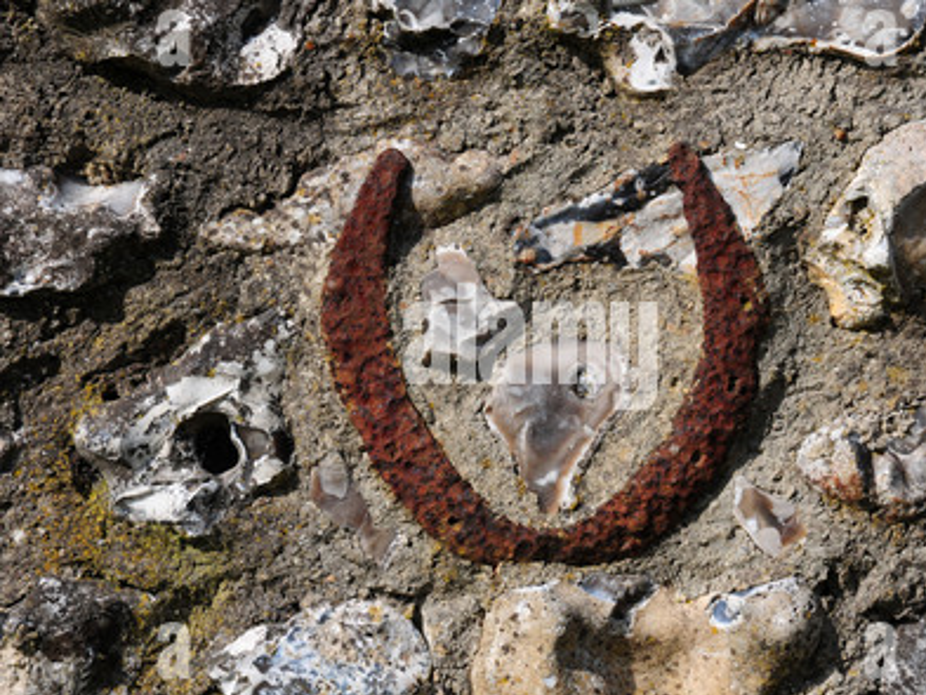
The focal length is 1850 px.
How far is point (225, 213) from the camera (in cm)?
57.7
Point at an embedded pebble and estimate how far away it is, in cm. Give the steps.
Pixel: (642, 641)
Opposite edges: (477, 656), (816, 637)
Size in pixels = √((816 - 477)² + (656 - 637)²) = 340 px
True size ≈ 10.2 cm
Depth = focal length · true size / size in pixels = 1850 · 10.2 / 340 = 55.5 cm
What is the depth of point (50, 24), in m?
0.568
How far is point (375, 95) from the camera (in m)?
0.574
